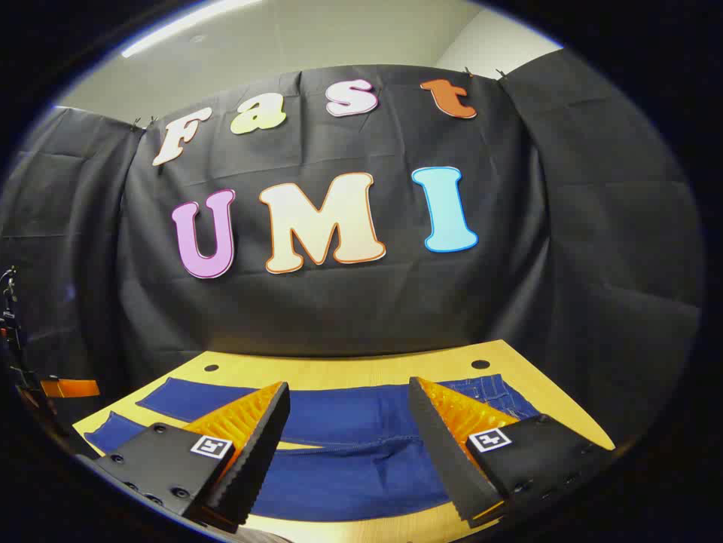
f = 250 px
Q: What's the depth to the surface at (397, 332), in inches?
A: ~26.3 inches
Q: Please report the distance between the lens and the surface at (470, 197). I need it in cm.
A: ~61.1 centimetres
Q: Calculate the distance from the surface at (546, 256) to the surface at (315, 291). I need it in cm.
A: ~72.6 centimetres
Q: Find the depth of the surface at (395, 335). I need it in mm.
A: ~668 millimetres
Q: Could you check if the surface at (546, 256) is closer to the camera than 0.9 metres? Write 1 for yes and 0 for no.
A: 1
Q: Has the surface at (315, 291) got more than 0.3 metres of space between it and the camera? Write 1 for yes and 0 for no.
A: 1
